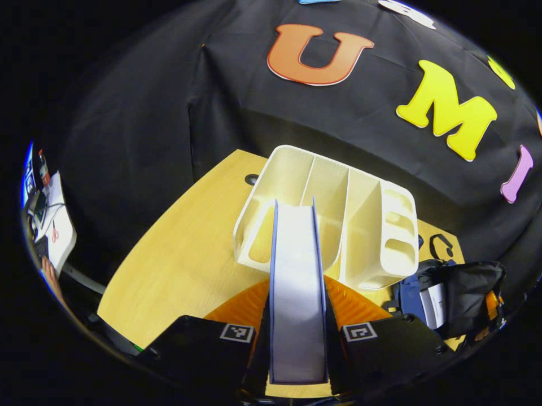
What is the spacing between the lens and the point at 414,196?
489 millimetres

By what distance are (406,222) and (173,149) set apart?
0.795 metres

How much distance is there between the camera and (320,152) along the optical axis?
0.533m

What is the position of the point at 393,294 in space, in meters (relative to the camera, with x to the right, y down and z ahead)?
(0.287, 0.258, 0.302)

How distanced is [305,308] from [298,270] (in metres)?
0.032

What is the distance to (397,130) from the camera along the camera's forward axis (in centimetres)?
39.1

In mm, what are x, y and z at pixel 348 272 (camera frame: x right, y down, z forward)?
(165, 177, 340)

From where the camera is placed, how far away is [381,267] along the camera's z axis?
0.241 meters

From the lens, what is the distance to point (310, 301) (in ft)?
0.319

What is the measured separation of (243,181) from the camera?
50.5 centimetres

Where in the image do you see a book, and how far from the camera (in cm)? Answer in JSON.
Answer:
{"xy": [298, 265], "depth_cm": 11.8}

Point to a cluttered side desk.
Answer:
[55, 225]

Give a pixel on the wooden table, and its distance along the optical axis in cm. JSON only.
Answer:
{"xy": [182, 259], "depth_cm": 31.7}

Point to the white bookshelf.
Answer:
[368, 225]

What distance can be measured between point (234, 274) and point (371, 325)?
30.4 cm

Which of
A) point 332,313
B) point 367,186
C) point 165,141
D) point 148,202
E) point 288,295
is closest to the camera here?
point 332,313

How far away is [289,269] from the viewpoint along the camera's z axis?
11.7cm

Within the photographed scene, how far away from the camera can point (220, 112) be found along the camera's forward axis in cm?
55.3

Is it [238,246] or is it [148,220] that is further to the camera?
[148,220]

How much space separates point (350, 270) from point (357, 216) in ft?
0.534

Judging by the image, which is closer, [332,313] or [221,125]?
[332,313]
